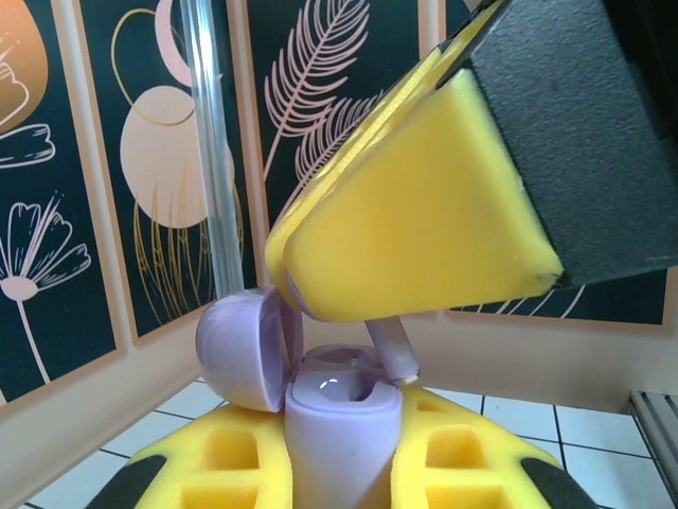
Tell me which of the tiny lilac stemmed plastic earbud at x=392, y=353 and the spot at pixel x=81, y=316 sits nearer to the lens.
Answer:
the tiny lilac stemmed plastic earbud at x=392, y=353
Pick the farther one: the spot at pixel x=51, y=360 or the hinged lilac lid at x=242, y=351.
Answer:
the spot at pixel x=51, y=360
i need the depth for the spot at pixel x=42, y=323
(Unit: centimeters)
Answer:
54.8cm
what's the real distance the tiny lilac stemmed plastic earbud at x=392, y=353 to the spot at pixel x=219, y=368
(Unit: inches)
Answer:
1.2in
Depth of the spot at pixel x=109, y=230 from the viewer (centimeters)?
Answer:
63.8cm
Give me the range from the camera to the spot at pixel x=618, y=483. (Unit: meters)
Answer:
0.472m
